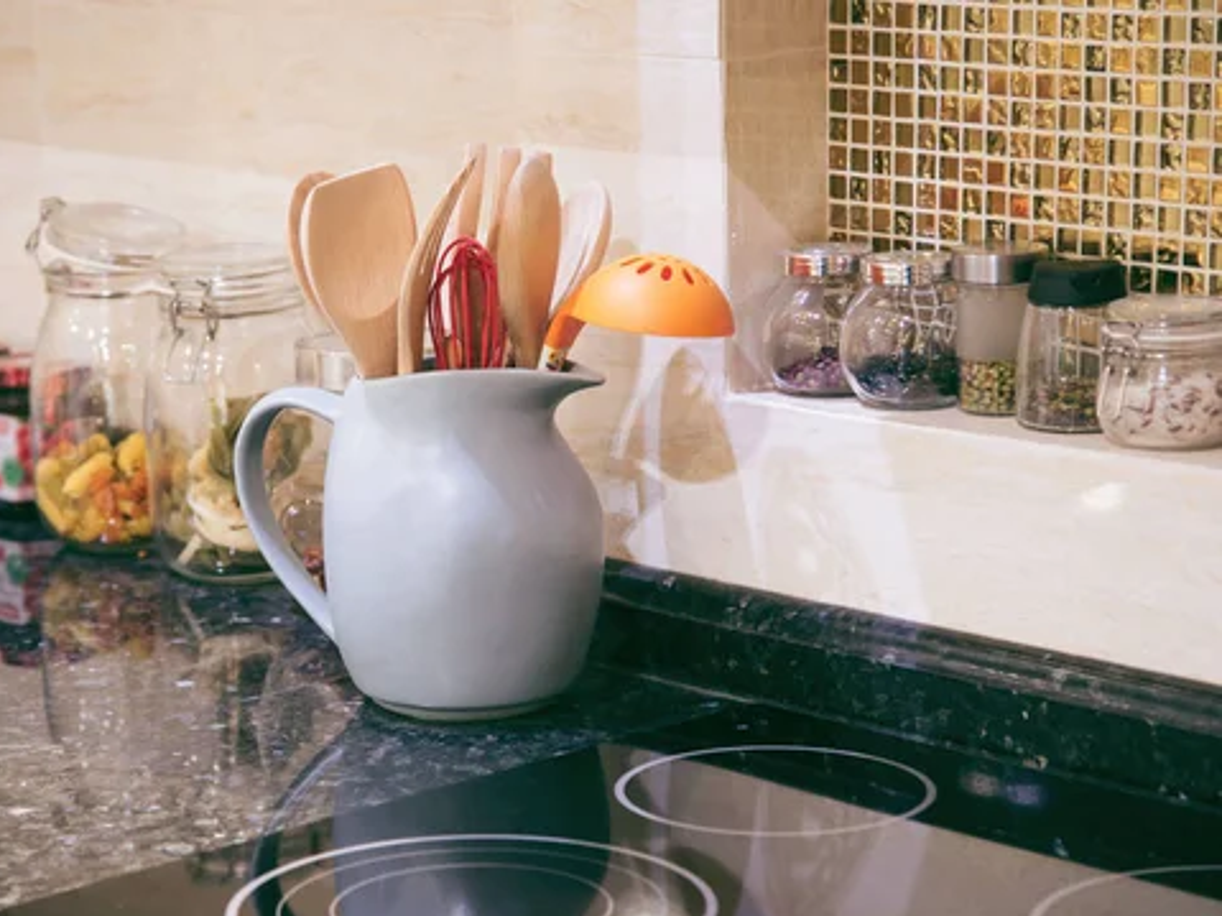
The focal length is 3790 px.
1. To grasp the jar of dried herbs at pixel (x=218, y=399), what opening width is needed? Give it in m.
0.10 m.
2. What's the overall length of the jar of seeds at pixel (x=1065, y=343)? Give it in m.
0.09 m.
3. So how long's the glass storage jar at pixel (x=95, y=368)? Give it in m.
0.23 m.
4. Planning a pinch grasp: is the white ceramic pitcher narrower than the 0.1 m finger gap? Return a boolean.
False
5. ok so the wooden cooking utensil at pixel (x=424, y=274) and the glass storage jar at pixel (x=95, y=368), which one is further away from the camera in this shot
The glass storage jar.
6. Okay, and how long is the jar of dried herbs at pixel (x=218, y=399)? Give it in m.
0.22 m.
